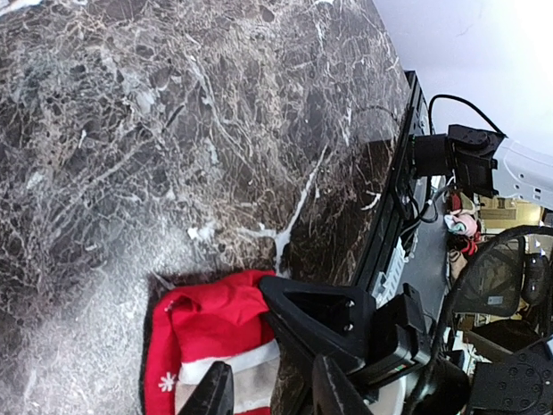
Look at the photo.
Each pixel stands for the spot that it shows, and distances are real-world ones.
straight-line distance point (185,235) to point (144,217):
3 centimeters
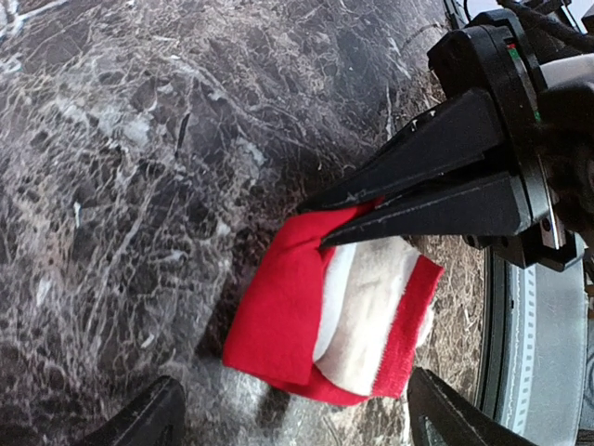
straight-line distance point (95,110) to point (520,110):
15 centimeters
